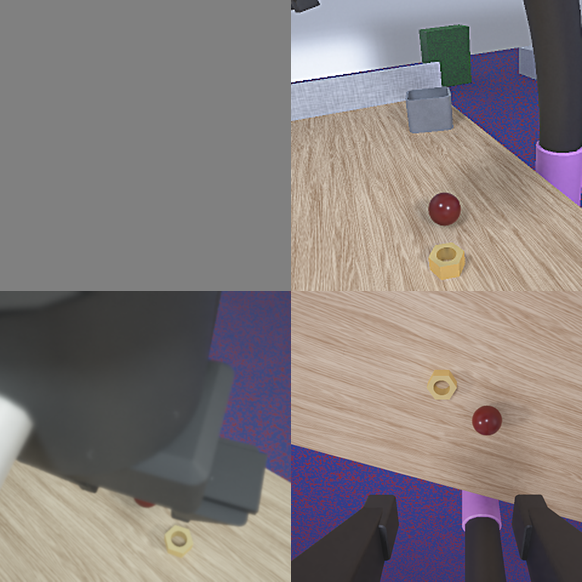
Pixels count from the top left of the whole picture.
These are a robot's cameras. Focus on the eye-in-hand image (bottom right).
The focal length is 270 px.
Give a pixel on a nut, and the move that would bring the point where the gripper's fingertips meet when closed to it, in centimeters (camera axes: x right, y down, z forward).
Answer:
(442,392), offset (0.2, -9.7, 30.4)

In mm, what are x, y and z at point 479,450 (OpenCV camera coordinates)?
(80, 26, 488)

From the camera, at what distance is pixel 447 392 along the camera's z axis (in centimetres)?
39.8

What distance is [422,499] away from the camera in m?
1.597

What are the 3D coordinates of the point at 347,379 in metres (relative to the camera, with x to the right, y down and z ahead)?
(-0.136, -0.087, 0.420)

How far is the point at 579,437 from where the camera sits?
0.450m

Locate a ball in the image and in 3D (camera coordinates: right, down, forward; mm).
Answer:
[487,420], at (76, -24, 393)

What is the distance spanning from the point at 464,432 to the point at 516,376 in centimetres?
13.2

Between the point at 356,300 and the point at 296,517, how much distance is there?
1.811m

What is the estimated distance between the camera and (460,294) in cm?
33.2

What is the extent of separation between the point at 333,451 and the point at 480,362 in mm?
321

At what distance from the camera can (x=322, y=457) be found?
1441 mm

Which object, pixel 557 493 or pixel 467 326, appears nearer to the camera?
pixel 467 326

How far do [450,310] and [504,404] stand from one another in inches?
6.41

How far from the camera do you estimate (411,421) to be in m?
0.459

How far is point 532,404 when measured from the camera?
16.50 inches

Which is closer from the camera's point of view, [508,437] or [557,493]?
[508,437]

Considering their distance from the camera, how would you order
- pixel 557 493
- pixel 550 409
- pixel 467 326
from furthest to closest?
1. pixel 557 493
2. pixel 550 409
3. pixel 467 326

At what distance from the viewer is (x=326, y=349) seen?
39.3cm
